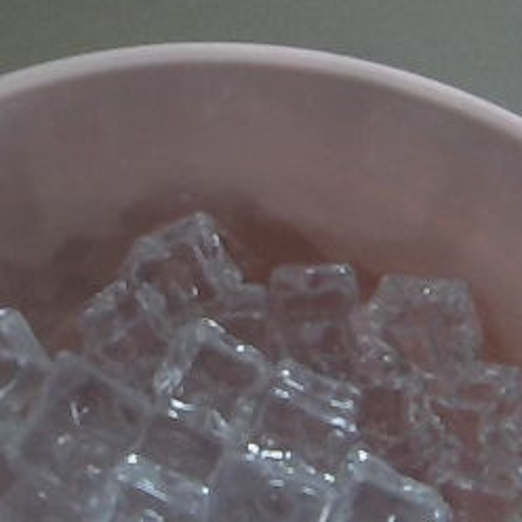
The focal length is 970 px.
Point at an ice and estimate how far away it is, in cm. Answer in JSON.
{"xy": [310, 297], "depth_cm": 20.6}
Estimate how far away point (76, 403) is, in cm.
19.9
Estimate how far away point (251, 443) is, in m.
0.195
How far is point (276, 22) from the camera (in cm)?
25.9
